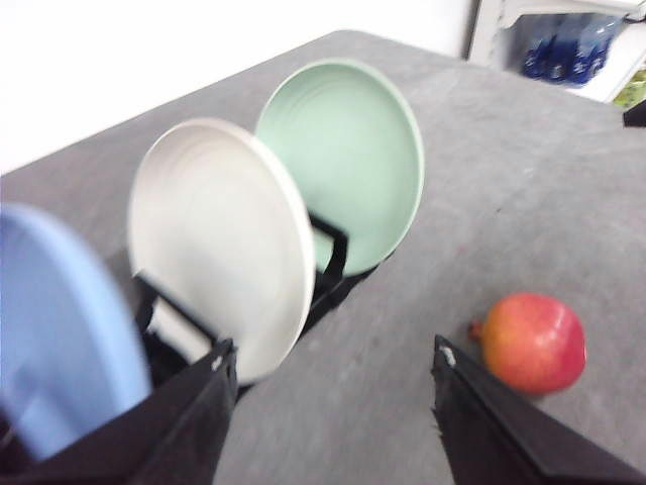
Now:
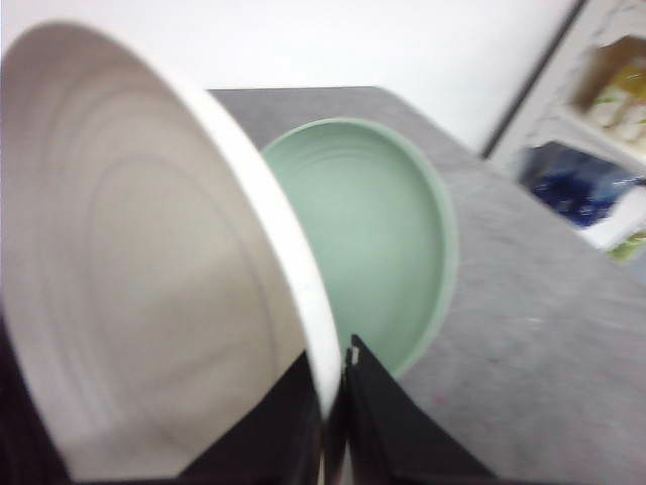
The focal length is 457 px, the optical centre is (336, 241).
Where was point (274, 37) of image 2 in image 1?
[236, 23]
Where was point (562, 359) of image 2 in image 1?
[559, 191]
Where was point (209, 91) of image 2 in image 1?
[202, 90]
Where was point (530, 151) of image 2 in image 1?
[506, 32]
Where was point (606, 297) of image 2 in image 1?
[591, 131]
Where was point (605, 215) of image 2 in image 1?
[602, 64]
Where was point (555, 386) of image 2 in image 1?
[556, 212]
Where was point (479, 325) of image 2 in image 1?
[482, 189]
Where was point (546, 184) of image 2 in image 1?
[533, 57]
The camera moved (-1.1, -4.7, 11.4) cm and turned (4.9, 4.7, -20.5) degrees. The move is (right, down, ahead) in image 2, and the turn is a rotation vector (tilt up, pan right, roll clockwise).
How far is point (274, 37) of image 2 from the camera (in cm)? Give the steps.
Match in image 1: (236, 23)
Lens distortion: small
Without the rotation = (236, 23) rotated by (-4.9, -4.7, 20.5) degrees = (276, 39)
Shift in x = 276 - 274 = 2 px, too small to triangulate
Depth ~ 69.5 cm
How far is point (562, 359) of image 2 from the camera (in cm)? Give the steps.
Match in image 1: (559, 191)
Lens distortion: small
Without the rotation = (559, 191) rotated by (-4.9, -4.7, 20.5) degrees = (512, 302)
Shift in y = 302 - 359 = -57 px
Pixels from centre = 302 - 241 = 61 px
Depth = (focal length * move down - pixels from centre * move ahead) / shift = (457 * (-4.7) - 61 * 11.4) / (-57) = (-2147.9 - 695.4) / (-57) = -2843.3 / (-57) = 49.9 cm
